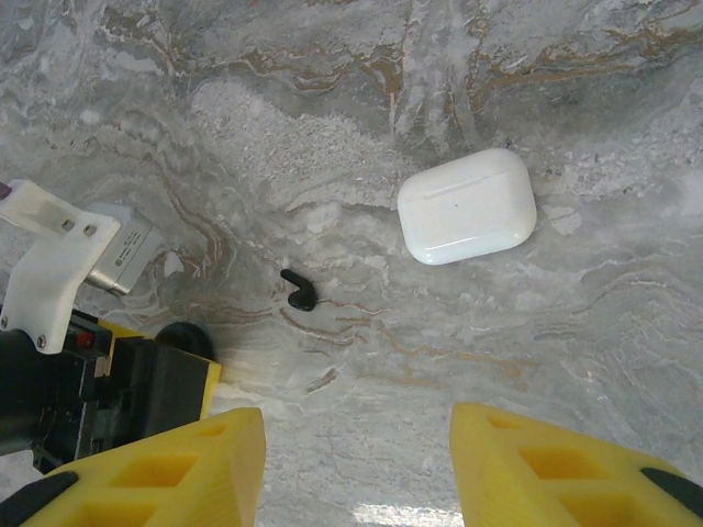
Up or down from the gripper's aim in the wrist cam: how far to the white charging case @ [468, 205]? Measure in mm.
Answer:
up: 14 millimeters
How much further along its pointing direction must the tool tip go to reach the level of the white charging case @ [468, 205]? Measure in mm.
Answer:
108 millimeters
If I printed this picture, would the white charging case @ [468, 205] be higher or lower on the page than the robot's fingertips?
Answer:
higher
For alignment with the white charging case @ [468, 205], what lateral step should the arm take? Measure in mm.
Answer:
right: 48 millimeters
